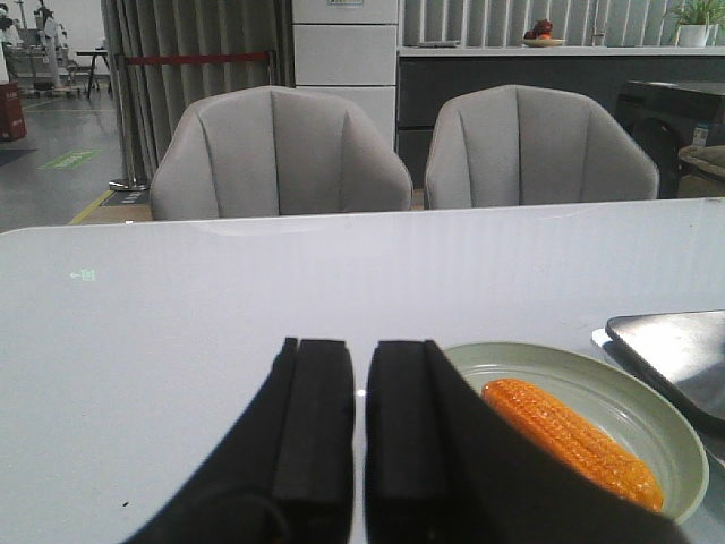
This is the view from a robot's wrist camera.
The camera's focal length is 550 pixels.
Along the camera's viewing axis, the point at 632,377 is 16.0 in out.
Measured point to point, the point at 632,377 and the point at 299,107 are 35.1 in apart.
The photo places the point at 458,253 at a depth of 28.6 in.
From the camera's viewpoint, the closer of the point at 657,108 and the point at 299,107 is the point at 299,107.
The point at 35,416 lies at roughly 16.4 in from the camera.
